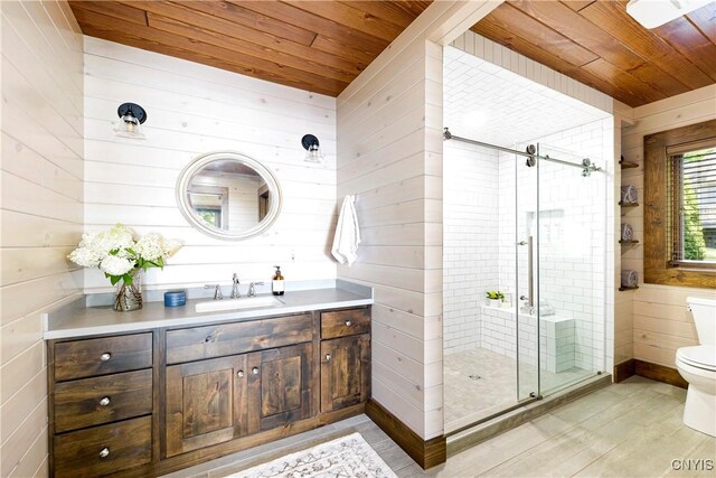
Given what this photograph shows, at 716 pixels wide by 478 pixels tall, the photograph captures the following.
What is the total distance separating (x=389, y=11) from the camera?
172 cm

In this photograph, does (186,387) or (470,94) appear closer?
(186,387)

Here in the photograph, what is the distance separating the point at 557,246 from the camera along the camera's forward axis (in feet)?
8.22

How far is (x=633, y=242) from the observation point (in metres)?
2.78

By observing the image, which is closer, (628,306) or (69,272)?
(69,272)

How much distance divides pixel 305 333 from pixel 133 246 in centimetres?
115

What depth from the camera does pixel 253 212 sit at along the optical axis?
241 cm

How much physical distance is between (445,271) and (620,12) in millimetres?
2375

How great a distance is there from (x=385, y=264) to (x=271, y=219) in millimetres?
1021

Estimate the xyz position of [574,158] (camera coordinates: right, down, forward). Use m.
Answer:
(1.88, -0.70, 2.64)

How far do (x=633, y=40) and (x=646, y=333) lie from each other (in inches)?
97.9

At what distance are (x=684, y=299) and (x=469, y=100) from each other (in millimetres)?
2505

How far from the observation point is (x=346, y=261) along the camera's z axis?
99.3 inches

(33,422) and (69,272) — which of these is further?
(69,272)

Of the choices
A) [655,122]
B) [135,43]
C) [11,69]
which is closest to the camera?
[11,69]

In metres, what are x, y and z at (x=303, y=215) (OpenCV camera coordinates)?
(-0.47, -0.20, 2.62)

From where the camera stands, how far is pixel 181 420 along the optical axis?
1.67 metres

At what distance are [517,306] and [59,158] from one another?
303 centimetres

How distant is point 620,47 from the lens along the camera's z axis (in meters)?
2.04

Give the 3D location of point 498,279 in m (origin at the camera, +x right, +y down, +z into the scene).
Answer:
(1.71, 0.49, 3.71)

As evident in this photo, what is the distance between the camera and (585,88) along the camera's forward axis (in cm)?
253

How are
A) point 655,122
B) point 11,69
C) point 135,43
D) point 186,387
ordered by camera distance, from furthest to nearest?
point 655,122 > point 135,43 > point 186,387 > point 11,69

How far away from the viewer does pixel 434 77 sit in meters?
1.74
